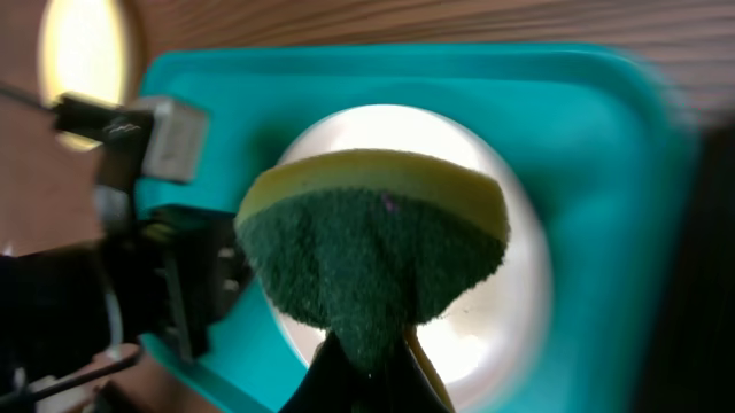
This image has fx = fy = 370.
**Question:** Which is closer to the camera if you compare the spot at (603, 163) and the green-and-yellow sponge seen at (373, 246)?
**Answer:** The green-and-yellow sponge seen at (373, 246).

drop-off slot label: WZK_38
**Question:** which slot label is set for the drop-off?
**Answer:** WZK_38

**Question:** From where this photo was taken, how far away is the spot at (588, 358)?
**Answer:** 18.0 cm.

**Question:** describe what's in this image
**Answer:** A gripper holds a bent dark green and yellow sponge over a white plate on a teal tray, with a wooden surface beneath and black hardware on the left.

**Question:** I'd like to know which is nearer the camera: the spot at (430, 304) or the spot at (386, 102).
**Answer:** The spot at (430, 304).

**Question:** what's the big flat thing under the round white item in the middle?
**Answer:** a teal tray

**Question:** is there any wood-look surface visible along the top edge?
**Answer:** yes

**Question:** From where this photo was taken, how far away is the white plate seen at (494, 310)?
**Answer:** 20.1 cm.

